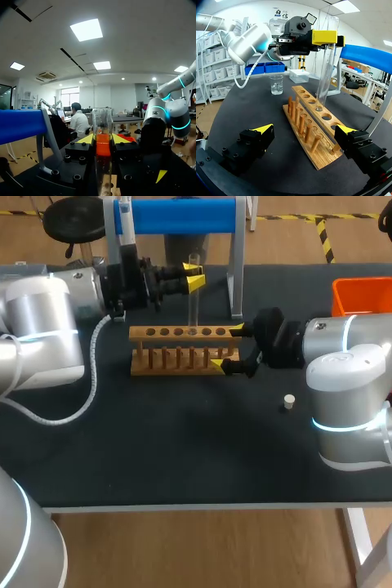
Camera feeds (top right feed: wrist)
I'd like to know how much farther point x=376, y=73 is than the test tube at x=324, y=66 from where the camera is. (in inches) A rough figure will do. 126 inches
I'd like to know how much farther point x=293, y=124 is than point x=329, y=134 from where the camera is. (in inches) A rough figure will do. 4 inches
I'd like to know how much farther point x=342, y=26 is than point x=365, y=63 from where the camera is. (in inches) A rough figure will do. 72 inches
